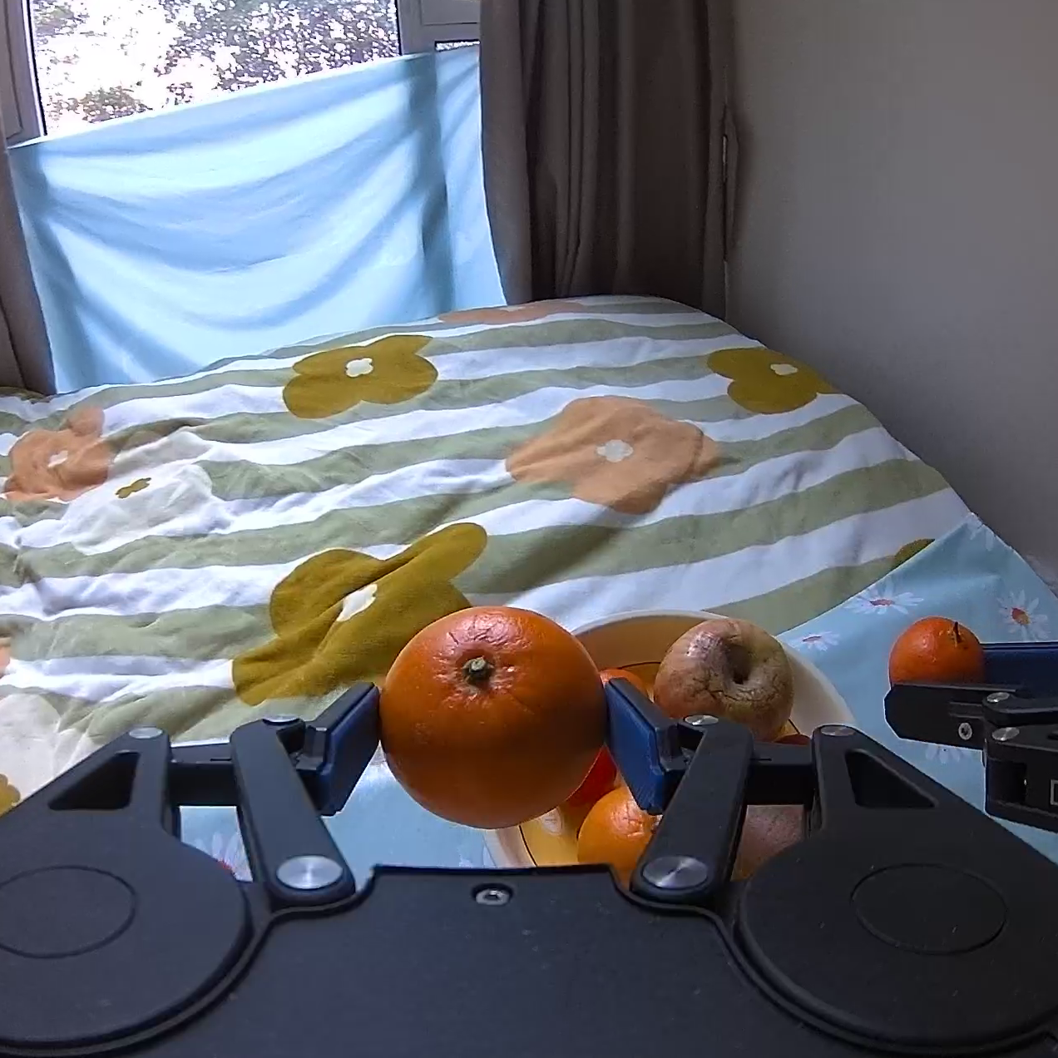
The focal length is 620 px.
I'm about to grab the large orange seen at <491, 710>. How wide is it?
5.0 cm
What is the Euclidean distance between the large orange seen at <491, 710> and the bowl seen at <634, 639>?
23.1 cm
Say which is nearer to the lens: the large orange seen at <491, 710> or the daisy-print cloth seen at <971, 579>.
the large orange
